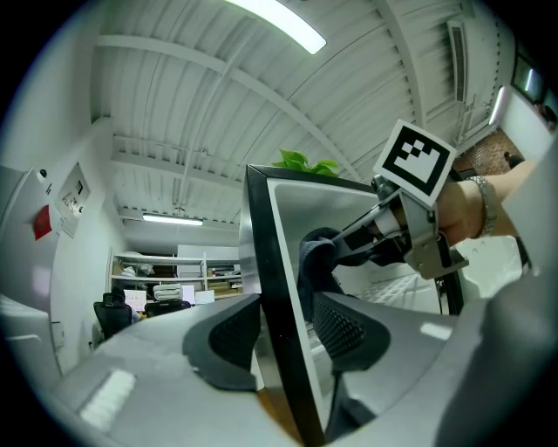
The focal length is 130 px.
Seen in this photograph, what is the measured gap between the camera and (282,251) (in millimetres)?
113

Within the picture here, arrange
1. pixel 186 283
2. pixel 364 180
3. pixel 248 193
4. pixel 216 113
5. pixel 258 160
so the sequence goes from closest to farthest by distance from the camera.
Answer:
pixel 248 193 → pixel 216 113 → pixel 258 160 → pixel 186 283 → pixel 364 180

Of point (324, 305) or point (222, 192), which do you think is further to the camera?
point (222, 192)

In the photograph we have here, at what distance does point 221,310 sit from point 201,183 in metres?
2.427

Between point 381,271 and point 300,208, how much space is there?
35.3 centimetres

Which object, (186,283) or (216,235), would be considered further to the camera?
(216,235)

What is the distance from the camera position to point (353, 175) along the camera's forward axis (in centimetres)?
255.2

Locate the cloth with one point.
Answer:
[313, 261]

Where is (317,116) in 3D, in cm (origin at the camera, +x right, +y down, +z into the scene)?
(46.5, -151.4, 146.0)

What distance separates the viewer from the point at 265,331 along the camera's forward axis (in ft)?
0.321

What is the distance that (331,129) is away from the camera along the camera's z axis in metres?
1.669

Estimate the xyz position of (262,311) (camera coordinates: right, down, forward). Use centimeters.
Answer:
(-1.8, 7.2, 10.2)

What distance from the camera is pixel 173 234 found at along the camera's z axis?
10.088ft

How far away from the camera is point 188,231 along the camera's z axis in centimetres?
321.0

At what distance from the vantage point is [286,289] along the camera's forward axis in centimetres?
10.0

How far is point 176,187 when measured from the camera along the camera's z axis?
200.7 cm

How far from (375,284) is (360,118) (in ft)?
7.619

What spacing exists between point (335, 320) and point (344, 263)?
0.112 meters
